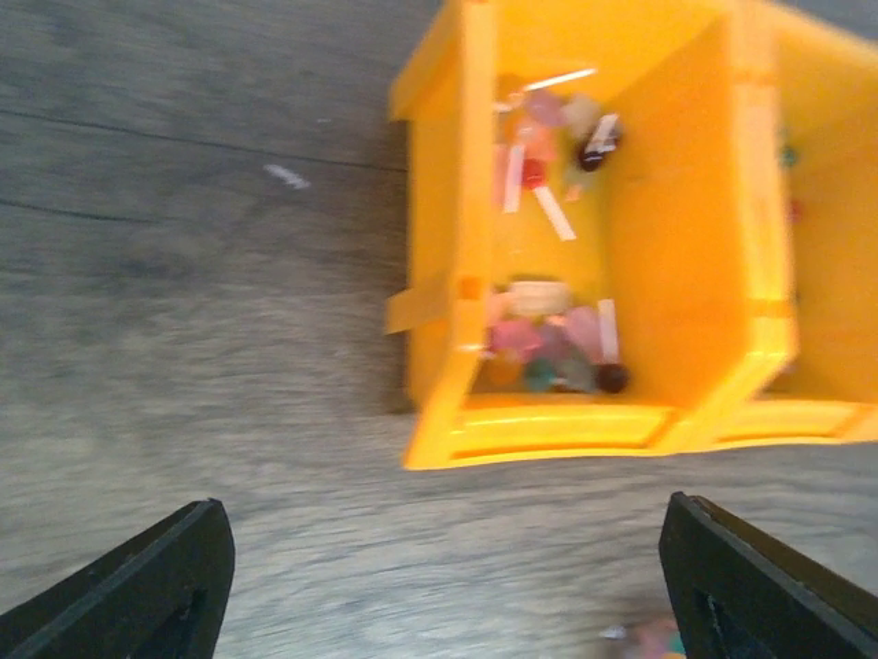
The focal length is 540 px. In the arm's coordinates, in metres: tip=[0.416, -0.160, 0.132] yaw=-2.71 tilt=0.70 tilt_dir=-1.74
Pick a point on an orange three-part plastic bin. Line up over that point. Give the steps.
Orange three-part plastic bin: at (718, 284)
Where the gripper would land: (310, 463)
Gap right in the image: about 0.135 m
Gap up in the image: about 0.066 m
Image right, in the arm's axes = (cos(yaw), sin(yaw)) = (cos(-2.71), sin(-2.71)) = (-0.908, -0.418)
Image up, in the arm's axes = (-sin(yaw), cos(yaw)) = (0.418, -0.908)
Move = gap right * image right + gap up * image up = 0.135 * (-0.908, -0.418) + 0.066 * (0.418, -0.908) = (-0.095, -0.116) m
New position = tip + move = (0.416, -0.160) + (-0.095, -0.116) = (0.321, -0.276) m
Length of the move = sqrt((-0.095)^2 + (-0.116)^2) = 0.150 m
Lined up already (within 0.02 m)? 0.150 >= 0.02, so no
